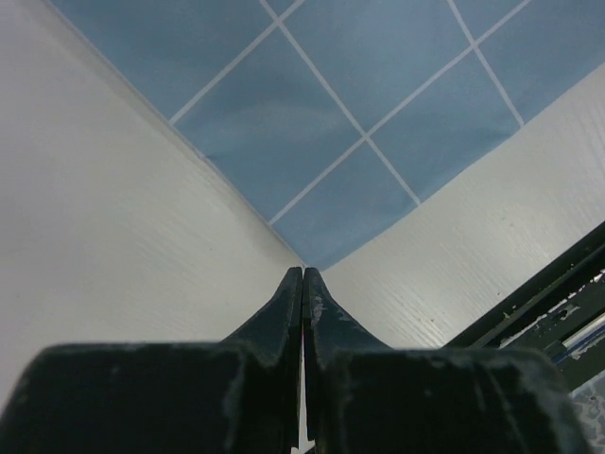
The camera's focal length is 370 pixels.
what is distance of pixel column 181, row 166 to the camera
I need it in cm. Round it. 23 centimeters
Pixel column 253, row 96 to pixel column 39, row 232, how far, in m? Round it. 0.16 meters
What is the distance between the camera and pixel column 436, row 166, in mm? 250 millimeters
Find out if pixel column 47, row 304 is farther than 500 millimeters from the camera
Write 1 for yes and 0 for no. 0
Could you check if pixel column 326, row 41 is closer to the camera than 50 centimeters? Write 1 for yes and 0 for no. 1
